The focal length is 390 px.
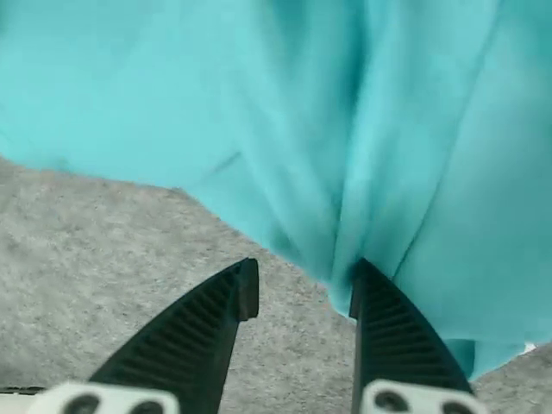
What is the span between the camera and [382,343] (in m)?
0.092

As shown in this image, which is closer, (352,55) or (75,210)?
(352,55)

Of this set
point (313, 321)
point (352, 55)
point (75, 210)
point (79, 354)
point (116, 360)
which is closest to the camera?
point (116, 360)

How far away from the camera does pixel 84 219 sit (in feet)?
0.533

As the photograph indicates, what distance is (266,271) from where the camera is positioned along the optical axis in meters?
0.167

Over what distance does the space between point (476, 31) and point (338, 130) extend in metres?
0.046

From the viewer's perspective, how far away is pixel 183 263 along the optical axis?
0.558 ft

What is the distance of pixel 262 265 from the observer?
0.165 m

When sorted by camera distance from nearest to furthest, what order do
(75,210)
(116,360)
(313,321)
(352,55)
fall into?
(116,360), (352,55), (75,210), (313,321)

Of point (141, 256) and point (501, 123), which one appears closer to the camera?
point (501, 123)

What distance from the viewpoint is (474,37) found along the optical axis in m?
0.108

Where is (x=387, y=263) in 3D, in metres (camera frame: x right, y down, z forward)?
(0.035, 0.019, 0.132)

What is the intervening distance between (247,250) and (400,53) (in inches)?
3.69

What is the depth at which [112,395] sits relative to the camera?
0.071 metres

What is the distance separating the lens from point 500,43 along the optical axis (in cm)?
10.8

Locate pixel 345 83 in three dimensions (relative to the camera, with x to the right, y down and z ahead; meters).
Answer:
(0.018, -0.038, 0.118)

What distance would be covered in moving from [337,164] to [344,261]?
33 millimetres

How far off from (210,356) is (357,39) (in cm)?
9.3

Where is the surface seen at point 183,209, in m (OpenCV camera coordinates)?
(-0.040, 0.001, 0.154)

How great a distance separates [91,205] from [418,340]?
0.433ft

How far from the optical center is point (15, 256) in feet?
0.587

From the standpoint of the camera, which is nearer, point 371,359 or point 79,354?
point 371,359

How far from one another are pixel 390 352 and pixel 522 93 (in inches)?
3.31
